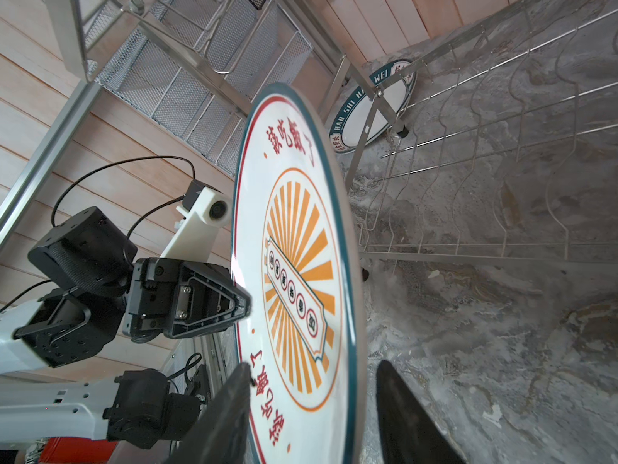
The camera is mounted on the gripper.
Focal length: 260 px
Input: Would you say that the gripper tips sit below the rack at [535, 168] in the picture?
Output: Yep.
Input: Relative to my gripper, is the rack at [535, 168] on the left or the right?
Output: Right.
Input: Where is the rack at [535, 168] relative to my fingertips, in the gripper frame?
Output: 8.4 in right, 1.0 in up, 7.5 in forward.
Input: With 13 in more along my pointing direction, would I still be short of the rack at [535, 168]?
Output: Nope.
